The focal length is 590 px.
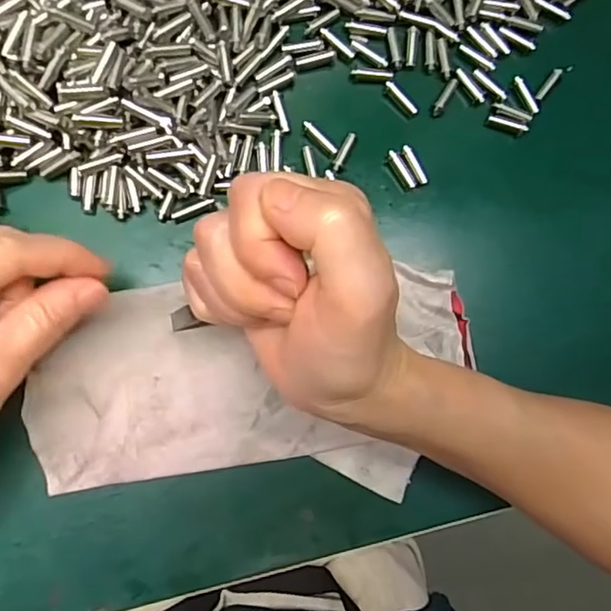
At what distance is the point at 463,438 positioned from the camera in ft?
0.710

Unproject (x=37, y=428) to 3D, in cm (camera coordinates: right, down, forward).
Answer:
(-11.7, 5.4, 25.6)

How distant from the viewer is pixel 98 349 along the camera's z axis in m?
0.262

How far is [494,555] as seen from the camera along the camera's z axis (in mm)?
523

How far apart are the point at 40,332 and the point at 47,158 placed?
96mm

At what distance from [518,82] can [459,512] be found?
0.699 feet

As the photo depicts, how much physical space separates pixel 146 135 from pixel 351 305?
0.473 ft

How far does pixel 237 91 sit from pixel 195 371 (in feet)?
0.444

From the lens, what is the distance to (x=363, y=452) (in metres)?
0.273

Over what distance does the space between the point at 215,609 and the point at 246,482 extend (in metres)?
0.210

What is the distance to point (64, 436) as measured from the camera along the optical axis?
256 millimetres

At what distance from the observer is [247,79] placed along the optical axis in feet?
0.932

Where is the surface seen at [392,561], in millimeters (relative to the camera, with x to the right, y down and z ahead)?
(63, 186, 425)

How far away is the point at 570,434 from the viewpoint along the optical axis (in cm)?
22.9

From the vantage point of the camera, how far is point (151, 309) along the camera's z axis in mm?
268

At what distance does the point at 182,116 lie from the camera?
0.270 metres

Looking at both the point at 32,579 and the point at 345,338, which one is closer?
the point at 345,338

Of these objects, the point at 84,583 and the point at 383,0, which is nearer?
the point at 84,583

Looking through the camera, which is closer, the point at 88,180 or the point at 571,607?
the point at 88,180

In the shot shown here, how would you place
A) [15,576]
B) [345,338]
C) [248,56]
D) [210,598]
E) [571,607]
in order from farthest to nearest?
[571,607] → [210,598] → [248,56] → [15,576] → [345,338]

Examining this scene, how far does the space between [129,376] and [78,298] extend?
55 millimetres

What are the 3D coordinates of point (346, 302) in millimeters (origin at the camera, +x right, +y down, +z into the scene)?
(12, -1, 174)

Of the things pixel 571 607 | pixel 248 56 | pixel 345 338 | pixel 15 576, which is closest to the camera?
pixel 345 338
